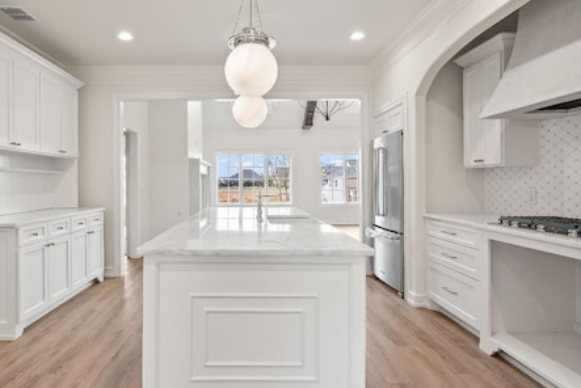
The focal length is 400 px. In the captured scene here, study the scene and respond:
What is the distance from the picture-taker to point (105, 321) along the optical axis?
3435mm

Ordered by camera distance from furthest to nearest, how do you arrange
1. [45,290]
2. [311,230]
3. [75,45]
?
1. [75,45]
2. [45,290]
3. [311,230]

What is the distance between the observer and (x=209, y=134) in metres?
11.2

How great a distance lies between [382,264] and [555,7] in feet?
9.98

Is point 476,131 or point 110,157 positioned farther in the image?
point 110,157

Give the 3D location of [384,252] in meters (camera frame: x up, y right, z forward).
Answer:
(-0.67, 1.08, 4.78)

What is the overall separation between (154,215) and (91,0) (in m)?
4.44

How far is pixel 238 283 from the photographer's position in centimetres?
189

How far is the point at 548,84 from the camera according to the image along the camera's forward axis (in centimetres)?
258

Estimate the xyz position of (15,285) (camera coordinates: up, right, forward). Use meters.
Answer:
(-0.73, -2.20, 3.02)

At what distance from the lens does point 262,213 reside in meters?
3.52

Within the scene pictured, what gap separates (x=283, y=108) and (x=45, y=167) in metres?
7.51

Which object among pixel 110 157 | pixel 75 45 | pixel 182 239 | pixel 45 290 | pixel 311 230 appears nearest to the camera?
pixel 182 239

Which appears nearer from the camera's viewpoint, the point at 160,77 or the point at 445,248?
the point at 445,248

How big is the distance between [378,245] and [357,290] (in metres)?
3.15

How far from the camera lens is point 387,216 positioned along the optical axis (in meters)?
4.66

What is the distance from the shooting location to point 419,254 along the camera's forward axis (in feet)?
13.6

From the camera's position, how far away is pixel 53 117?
414cm

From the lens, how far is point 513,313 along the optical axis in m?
3.10

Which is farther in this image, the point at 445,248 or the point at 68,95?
the point at 68,95

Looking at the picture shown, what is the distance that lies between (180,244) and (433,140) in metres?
3.19

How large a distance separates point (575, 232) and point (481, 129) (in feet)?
5.38

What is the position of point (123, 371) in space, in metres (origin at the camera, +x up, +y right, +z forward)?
(-1.16, -1.09, 2.55)
